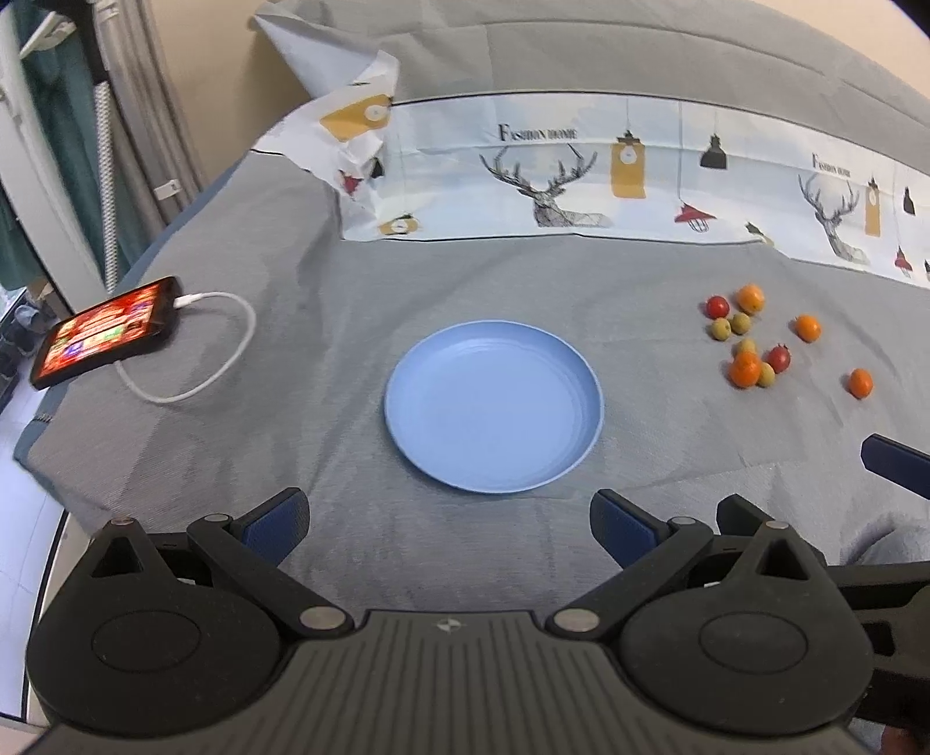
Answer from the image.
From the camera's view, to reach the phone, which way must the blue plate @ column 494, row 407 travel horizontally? Left
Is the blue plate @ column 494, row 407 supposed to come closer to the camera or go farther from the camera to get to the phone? Closer
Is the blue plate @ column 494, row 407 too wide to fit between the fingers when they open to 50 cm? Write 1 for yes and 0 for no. 0
